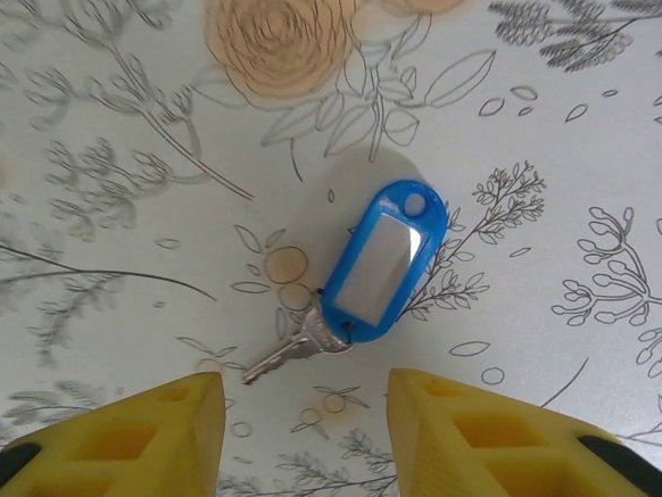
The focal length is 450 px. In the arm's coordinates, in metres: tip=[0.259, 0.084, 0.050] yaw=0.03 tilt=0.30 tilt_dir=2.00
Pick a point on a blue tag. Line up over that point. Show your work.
Blue tag: at (378, 265)
Spot straight below the gripper: (319, 325)
Offset right in the picture: about 0.016 m
Offset up in the picture: about 0.019 m
Picture right, in the arm's axes = (cos(yaw), sin(yaw)) = (cos(0.03), sin(0.03)) = (1.000, 0.030)
Picture up, in the arm's axes = (-sin(yaw), cos(yaw)) = (-0.030, 1.000)
Move = offset right * picture right + offset up * picture up = 0.016 * (1.000, 0.030) + 0.019 * (-0.030, 1.000) = (0.015, 0.019) m
New position = tip + move = (0.259, 0.084) + (0.015, 0.019) = (0.274, 0.103) m
Length of the move = sqrt(0.015^2 + 0.019^2) = 0.024 m
Lined up before the move (within 0.02 m)? 0.024 >= 0.02, so no
